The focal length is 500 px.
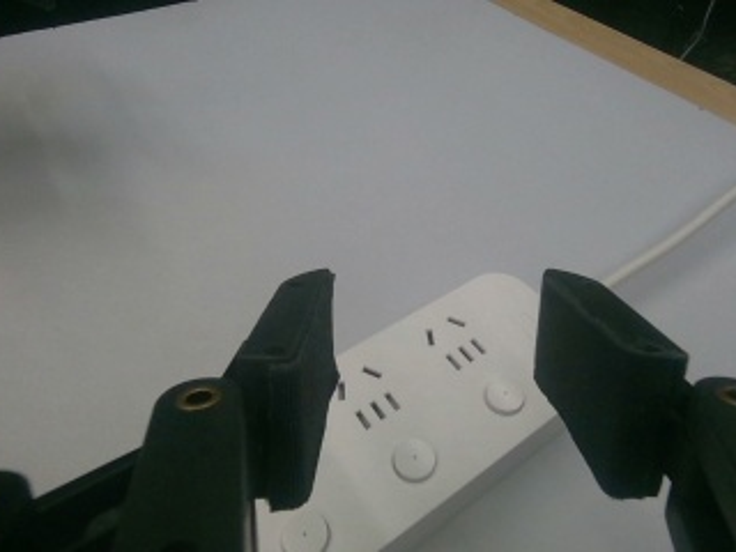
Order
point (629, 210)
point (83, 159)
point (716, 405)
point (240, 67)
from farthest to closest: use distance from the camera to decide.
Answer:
point (240, 67) > point (83, 159) > point (629, 210) > point (716, 405)

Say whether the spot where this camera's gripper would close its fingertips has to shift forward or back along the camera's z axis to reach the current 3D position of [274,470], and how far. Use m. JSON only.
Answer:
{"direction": "back", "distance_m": 0.038}

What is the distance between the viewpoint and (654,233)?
0.936 feet

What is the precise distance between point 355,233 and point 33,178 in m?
0.209

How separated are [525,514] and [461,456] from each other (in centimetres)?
4.4

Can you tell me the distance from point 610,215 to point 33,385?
314 millimetres

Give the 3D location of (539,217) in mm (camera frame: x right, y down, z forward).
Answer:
(102, -35, 295)

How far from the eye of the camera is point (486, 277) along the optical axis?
224 mm

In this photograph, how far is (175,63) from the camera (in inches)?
16.43

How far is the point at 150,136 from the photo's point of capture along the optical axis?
1.141 ft

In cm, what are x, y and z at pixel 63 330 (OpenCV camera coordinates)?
(-14.6, 2.6, 24.3)

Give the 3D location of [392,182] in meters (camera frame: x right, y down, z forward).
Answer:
(0.016, -0.059, 0.316)

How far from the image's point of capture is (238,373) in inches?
2.83

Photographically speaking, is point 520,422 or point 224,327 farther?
point 224,327

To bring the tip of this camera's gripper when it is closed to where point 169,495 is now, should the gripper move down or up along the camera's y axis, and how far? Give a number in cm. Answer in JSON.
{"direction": "down", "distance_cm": 1.7}

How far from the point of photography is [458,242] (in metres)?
0.282

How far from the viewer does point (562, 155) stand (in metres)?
0.334

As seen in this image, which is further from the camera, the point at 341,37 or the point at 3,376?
the point at 341,37

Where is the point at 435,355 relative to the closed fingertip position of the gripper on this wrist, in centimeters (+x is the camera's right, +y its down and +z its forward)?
(1.5, 2.5, 8.5)

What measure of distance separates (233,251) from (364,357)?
11.7 centimetres

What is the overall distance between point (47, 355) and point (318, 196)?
164 millimetres

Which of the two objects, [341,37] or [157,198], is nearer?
[157,198]

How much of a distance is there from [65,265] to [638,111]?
39.5cm

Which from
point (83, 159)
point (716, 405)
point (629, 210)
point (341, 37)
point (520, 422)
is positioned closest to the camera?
point (716, 405)

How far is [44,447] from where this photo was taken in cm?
20.5

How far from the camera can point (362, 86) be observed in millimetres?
394

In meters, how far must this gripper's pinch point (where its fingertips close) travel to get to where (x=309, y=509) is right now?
0.089
